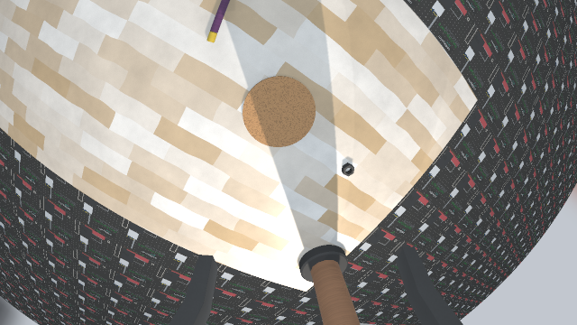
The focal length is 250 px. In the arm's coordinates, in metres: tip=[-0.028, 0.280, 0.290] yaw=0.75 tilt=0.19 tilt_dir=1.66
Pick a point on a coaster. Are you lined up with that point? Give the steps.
Coaster: pixel (279, 111)
Going straight down, the gripper lands at: (271, 119)
Error right in the picture ≈ 0.010 m
Error up in the picture ≈ 0.010 m
Picture right, in the arm's axes = (cos(yaw), sin(yaw)) = (cos(0.75), sin(0.75)) = (0.732, 0.682)
Picture up, in the arm's axes = (-sin(yaw), cos(yaw)) = (-0.682, 0.732)
Move = error right * picture right + error up * picture up = 0.010 * (0.732, 0.682) + 0.010 * (-0.682, 0.732) = (0.000, 0.014) m
Goal = tip + move = (-0.028, 0.280) + (0.000, 0.014) = (-0.028, 0.294) m
Length of the move = sqrt(0.000^2 + 0.014^2) = 0.014 m
Lined up (within 0.02 m)? 0.014 < 0.02, so yes
